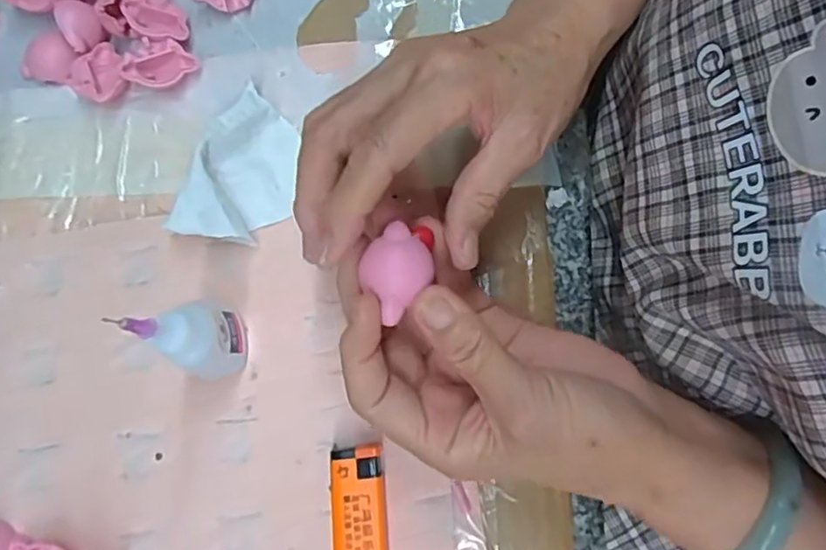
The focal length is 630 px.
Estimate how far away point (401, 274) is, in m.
0.235
